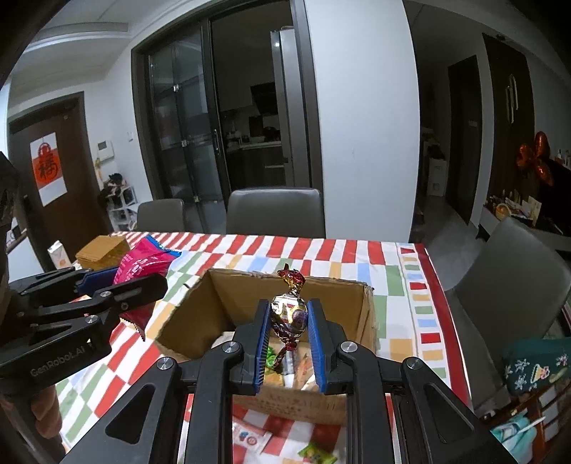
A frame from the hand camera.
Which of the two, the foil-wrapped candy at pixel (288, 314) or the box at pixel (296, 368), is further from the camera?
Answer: The box.
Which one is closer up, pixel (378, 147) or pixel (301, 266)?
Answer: Pixel (301, 266).
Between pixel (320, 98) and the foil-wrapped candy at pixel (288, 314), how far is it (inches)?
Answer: Roughly 50.8 inches.
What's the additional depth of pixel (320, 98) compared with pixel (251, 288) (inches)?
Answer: Roughly 28.9 inches.
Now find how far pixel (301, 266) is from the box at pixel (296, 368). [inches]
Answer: Roughly 11.2 inches.
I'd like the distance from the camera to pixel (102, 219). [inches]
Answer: Roughly 66.6 inches.
